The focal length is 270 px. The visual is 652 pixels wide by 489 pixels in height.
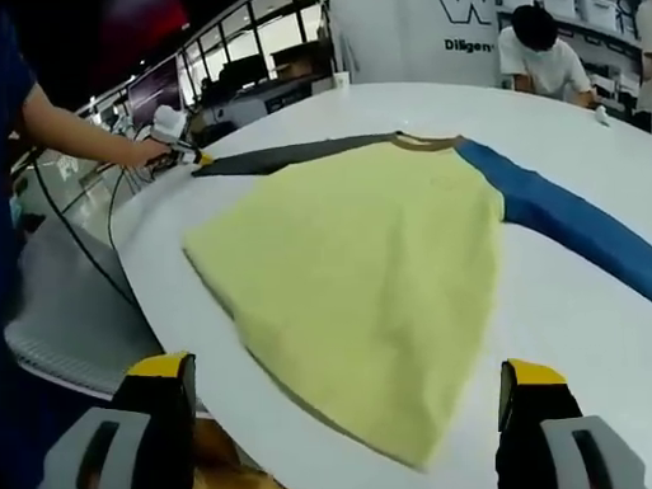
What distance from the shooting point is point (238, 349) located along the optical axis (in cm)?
20.0

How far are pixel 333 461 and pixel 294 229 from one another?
0.784 feet

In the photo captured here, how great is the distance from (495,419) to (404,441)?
0.190 ft

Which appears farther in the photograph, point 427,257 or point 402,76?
point 402,76

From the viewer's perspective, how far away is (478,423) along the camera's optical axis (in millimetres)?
117

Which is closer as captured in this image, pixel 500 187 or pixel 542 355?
pixel 542 355

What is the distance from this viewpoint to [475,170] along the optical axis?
0.316m

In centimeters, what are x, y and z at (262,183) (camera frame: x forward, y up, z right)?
(42.3, 9.9, -10.4)

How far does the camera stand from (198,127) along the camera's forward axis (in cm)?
281.0

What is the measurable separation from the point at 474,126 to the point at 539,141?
14.4 cm

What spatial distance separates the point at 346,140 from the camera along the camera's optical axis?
50.1cm

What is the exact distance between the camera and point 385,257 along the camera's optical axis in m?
0.241

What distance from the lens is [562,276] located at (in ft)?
0.556

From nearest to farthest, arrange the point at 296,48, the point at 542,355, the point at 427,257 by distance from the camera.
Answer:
the point at 542,355
the point at 427,257
the point at 296,48

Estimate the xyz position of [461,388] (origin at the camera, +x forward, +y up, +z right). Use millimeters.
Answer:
(137, -92, 84)

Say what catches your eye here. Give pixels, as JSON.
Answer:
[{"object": "white table", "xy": [578, 379]}]

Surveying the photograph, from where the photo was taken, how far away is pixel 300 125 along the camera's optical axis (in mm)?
681

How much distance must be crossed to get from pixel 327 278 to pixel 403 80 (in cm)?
277.7
